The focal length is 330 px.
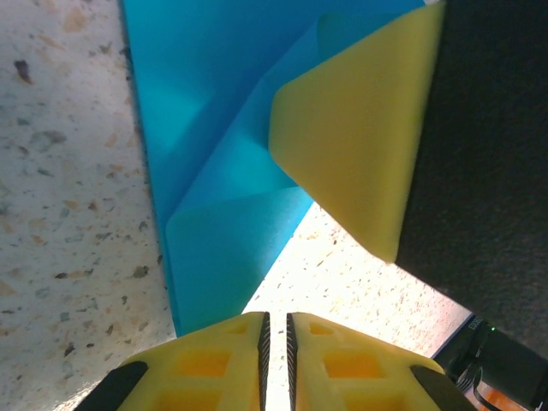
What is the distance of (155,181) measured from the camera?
0.251 ft

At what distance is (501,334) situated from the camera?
0.33 m

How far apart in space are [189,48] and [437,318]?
271 millimetres

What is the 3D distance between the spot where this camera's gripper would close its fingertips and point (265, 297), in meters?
0.02

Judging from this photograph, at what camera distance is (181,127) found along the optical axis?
0.08m

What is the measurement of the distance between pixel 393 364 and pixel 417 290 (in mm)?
167

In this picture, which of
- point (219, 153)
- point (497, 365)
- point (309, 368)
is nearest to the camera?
point (309, 368)

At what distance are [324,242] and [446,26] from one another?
9.6 cm

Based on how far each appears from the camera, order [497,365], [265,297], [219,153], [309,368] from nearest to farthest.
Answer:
[309,368]
[219,153]
[265,297]
[497,365]

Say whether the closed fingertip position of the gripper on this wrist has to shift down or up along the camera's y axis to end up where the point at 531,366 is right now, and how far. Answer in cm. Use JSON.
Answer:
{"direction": "down", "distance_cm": 11.4}

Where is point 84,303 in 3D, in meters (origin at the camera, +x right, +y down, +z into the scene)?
(-0.043, 0.023, 0.076)

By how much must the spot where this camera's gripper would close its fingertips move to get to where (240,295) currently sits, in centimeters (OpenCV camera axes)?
(-1.2, -0.6, 1.0)

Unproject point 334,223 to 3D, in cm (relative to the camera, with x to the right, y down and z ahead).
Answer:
(2.3, 0.7, 13.0)

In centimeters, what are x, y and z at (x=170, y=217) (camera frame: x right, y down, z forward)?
(-2.5, 0.3, 8.1)

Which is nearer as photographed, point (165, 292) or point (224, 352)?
point (224, 352)

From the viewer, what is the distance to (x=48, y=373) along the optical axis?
7.5cm

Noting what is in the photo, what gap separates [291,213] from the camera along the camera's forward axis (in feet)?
0.35

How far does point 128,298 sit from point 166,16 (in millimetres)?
65

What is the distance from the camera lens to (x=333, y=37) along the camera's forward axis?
9.6 cm

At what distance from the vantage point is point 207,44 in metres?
0.07

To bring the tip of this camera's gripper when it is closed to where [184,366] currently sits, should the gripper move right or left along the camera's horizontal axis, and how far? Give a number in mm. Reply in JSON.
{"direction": "left", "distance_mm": 20}

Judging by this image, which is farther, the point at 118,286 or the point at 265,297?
the point at 265,297

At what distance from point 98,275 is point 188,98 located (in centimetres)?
4.5

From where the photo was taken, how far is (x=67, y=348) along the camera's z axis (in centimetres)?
7.6

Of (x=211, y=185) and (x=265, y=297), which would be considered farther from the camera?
(x=265, y=297)

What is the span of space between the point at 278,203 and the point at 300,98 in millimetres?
38

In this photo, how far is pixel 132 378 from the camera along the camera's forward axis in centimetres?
5.8
